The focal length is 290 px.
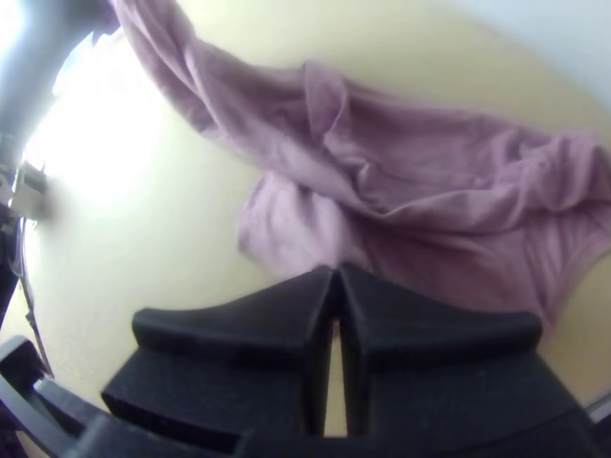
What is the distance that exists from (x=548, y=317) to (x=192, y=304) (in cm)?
29.5

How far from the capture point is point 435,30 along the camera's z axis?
0.280 m

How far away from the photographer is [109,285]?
257 millimetres

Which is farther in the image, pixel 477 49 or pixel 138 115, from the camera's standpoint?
pixel 138 115

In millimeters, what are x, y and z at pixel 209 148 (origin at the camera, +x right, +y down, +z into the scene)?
(-100, -79, 279)

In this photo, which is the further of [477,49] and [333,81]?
[477,49]

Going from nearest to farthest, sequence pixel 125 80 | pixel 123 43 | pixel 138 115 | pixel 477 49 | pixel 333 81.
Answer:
1. pixel 333 81
2. pixel 477 49
3. pixel 138 115
4. pixel 125 80
5. pixel 123 43

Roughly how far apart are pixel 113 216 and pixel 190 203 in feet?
0.376

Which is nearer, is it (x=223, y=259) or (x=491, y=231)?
(x=491, y=231)

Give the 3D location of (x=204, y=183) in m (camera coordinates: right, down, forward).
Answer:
(-0.098, -0.041, 0.266)

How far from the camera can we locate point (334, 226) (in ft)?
0.630

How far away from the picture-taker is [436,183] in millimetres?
193

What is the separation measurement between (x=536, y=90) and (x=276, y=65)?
1.025ft

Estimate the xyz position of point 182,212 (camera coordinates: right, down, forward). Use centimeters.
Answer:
(-11.7, -1.3, 26.1)

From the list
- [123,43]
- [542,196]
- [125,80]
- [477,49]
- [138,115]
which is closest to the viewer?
[542,196]

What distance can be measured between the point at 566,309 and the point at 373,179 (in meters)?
0.202

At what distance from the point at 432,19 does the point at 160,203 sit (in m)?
0.406

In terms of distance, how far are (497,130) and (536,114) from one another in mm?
95

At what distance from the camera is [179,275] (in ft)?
0.795

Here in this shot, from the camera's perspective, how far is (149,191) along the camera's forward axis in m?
0.280

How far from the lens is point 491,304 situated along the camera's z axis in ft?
0.599

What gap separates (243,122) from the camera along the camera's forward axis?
22.0cm

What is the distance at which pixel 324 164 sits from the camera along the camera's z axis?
20.6cm
